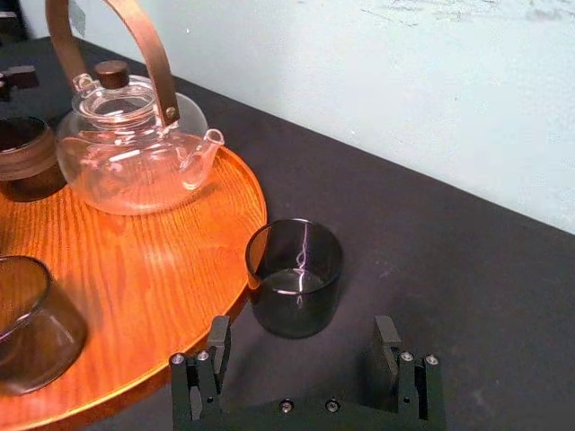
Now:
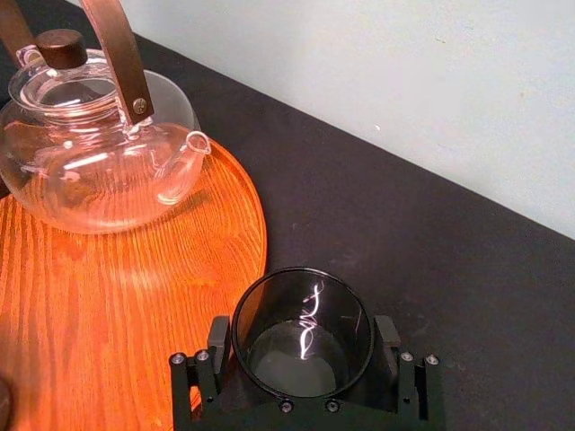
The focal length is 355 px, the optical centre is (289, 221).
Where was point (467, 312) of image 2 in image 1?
[422, 258]
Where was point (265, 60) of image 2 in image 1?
[259, 82]
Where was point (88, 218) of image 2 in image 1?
[126, 202]
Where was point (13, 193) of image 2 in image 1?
[70, 183]
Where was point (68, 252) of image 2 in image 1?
[112, 229]
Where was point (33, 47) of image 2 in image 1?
[86, 75]
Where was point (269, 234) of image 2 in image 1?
[268, 212]
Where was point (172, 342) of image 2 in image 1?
[198, 286]
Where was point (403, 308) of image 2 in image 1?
[373, 258]
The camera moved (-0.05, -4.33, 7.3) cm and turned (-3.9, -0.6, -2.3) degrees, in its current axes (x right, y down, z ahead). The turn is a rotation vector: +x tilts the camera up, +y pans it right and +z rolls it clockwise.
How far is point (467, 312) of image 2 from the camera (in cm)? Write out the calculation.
Match in image 1: (422, 258)
Lens distortion: small
With the camera's turn undone = (422, 258) rotated by (3.9, 0.6, 2.3) degrees = (424, 239)
Shift in y = 239 - 312 = -73 px
Pixels from centre = 239 - 221 = 18 px
Depth = (focal length * move down - pixels from centre * move ahead) / shift = (355 * (-4.33) - 18 * 7.3) / (-73) = (-1537.15 - 131.4) / (-73) = -1668.55 / (-73) = 22.9 cm
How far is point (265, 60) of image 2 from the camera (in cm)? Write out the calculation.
Match in image 1: (259, 82)
Lens distortion: small
With the camera's turn undone = (259, 82) rotated by (3.9, 0.6, 2.3) degrees = (268, 52)
Shift in y = 52 - 60 = -8 px, too small to triangulate
Depth ≈ 39.7 cm
